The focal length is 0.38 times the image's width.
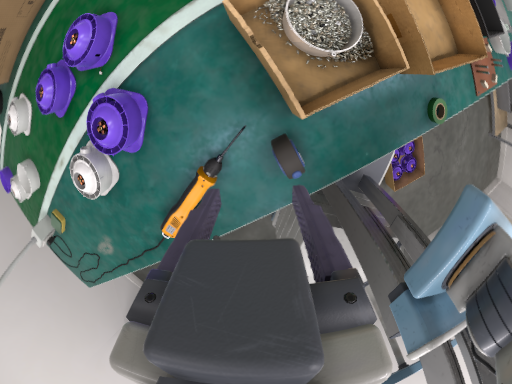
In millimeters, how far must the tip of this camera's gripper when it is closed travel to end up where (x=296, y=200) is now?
38

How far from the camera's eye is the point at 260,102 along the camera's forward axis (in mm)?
315

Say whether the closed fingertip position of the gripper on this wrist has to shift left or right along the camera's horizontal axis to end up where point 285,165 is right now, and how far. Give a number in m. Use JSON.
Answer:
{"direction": "right", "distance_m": 0.046}

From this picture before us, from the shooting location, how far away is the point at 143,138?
1.125 feet

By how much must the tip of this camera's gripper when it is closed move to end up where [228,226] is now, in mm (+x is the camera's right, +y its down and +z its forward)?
(-65, 78, 280)

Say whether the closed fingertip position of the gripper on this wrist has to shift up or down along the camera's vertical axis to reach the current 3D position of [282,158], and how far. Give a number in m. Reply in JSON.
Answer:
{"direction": "up", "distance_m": 0.056}

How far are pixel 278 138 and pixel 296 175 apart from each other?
74 mm

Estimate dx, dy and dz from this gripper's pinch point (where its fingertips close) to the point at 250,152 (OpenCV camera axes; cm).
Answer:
(-1.1, -7.8, 19.2)

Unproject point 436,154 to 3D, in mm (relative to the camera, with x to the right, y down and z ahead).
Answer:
(1479, -307, 1075)

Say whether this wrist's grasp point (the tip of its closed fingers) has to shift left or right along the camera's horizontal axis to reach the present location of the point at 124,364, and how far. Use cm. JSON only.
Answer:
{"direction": "left", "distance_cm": 3.6}

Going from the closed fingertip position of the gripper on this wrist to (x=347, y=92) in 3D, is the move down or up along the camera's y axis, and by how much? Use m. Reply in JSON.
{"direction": "up", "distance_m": 0.152}

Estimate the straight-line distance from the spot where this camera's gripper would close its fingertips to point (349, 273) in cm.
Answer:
11.1

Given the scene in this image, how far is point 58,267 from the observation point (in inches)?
40.51

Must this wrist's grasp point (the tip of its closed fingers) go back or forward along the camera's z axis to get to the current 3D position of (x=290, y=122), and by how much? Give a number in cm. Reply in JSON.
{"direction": "forward", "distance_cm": 16.3}

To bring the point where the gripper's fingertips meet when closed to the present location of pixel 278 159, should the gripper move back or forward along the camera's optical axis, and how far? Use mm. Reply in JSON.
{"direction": "forward", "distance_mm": 134}

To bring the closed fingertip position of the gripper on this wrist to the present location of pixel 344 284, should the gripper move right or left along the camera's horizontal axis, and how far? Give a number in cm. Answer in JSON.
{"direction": "right", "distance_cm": 3.0}

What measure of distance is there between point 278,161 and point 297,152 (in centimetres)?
3.4

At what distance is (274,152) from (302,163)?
0.049 metres

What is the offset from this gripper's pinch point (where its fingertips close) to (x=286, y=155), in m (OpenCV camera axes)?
(0.048, -0.060, 0.129)

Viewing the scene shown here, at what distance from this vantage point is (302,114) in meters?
0.246
